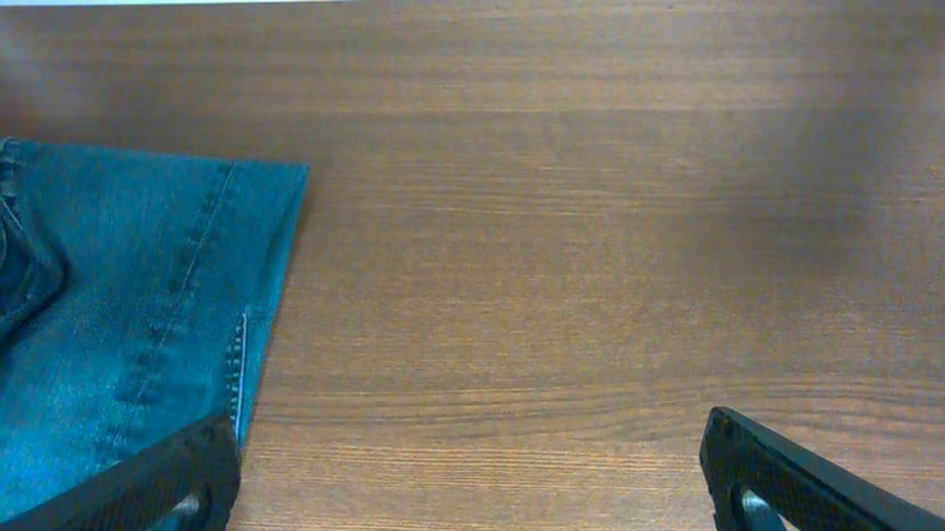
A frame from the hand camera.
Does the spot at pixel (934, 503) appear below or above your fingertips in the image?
In the image, the spot at pixel (934, 503) is below the fingertips.
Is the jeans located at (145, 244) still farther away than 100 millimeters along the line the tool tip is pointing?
Yes
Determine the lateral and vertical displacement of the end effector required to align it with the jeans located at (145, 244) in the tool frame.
Shift 23 centimeters left and 6 centimeters down.
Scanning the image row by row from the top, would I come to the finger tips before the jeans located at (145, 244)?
No.
